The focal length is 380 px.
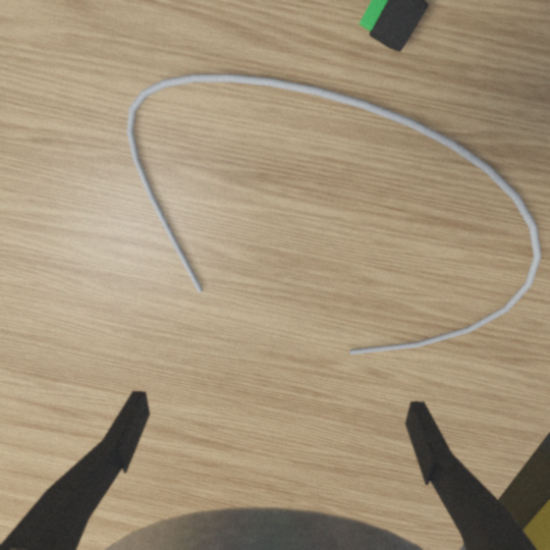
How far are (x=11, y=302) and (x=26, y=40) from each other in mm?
206

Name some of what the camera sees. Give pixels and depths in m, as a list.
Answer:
- plug (393, 21): 0.199 m

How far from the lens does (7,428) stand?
16.09 inches

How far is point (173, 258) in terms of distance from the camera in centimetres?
29.2

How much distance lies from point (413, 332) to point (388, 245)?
79mm

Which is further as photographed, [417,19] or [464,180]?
[464,180]

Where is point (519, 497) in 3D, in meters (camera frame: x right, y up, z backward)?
(0.987, -0.899, -1.545)

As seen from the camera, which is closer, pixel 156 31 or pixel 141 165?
pixel 156 31

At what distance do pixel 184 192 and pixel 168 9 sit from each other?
4.19 inches

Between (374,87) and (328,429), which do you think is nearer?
(374,87)

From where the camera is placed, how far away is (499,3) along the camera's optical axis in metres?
0.202

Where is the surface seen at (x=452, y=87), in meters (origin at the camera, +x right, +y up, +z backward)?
(0.103, 0.108, -0.221)

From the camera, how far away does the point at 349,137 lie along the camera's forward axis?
24.0 centimetres

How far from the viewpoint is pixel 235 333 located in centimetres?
31.9

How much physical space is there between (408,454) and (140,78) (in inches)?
15.01

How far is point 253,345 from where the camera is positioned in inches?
12.70

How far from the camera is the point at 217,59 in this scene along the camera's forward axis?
0.227 metres

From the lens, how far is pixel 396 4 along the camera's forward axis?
0.196 m
